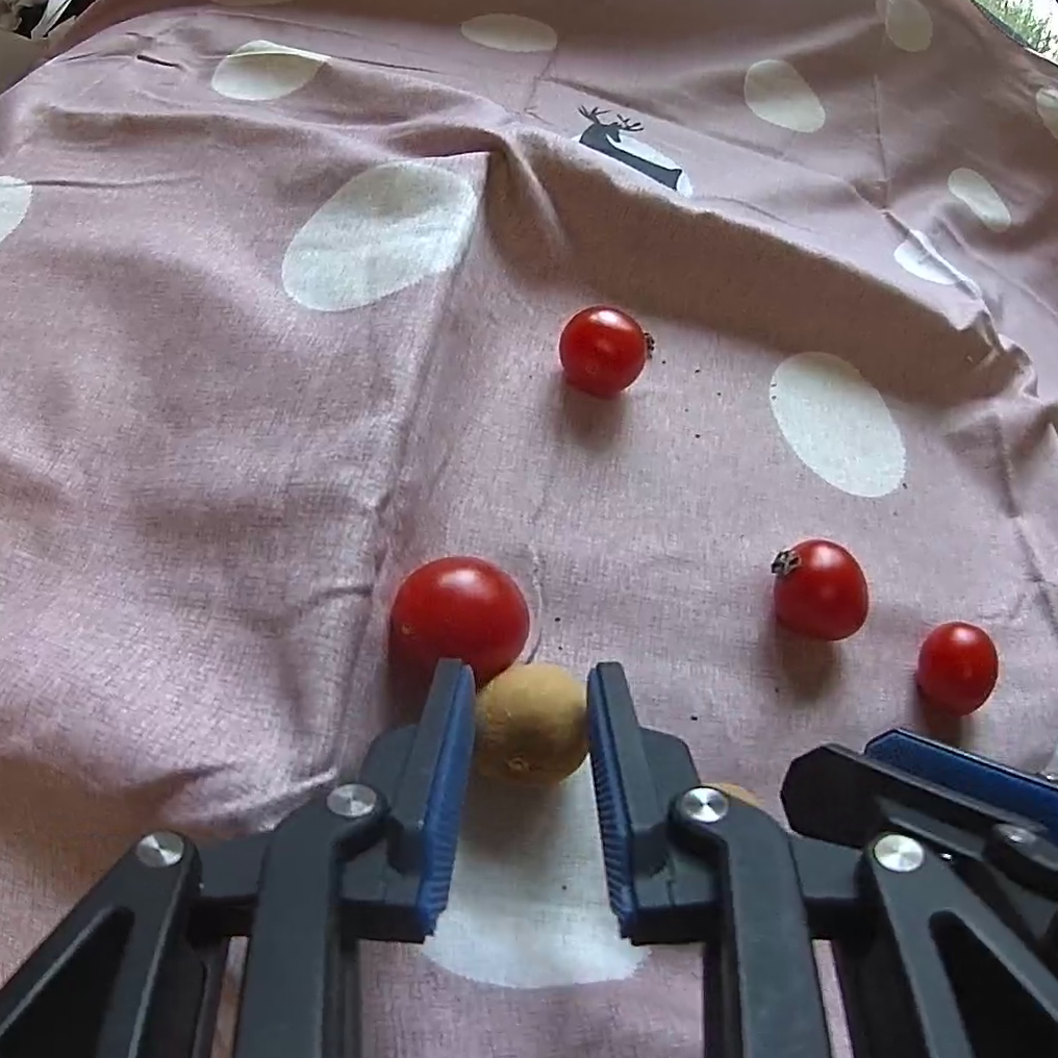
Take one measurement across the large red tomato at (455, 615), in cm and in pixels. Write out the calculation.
Real size ≈ 2.8 cm
Endpoints: (395, 600), (527, 633)
Size in the image = √((527 − 395)² + (633 − 600)²) = 136 px
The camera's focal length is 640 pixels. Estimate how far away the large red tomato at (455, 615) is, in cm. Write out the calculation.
Depth = focal length × real size ÷ size in the image = 640 × 2.8 ÷ 136 = 13.2 cm
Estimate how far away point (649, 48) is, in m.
0.35
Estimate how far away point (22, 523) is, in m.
0.12
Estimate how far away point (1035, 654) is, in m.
0.18
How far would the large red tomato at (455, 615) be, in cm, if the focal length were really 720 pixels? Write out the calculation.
Depth = focal length × real size ÷ size in the image = 720 × 2.8 ÷ 136 = 14.8 cm
